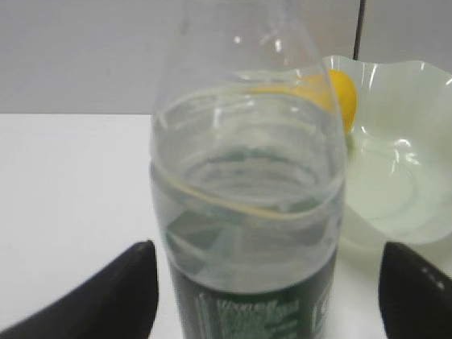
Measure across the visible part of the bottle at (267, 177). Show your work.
Physical span ≈ 14.1 cm
Endpoints: (151, 177), (343, 177)
Apparent span = 343 - 151 = 192 px
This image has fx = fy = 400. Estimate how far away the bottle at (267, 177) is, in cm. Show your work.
Depth = focal length × physical span / apparent span = 400 × 14.1 / 192 = 29.4 cm
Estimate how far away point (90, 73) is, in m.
0.367
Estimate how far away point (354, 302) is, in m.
0.201
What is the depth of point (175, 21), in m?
0.333
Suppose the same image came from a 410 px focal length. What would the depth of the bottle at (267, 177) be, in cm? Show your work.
Depth = focal length × physical span / apparent span = 410 × 14.1 / 192 = 30.1 cm
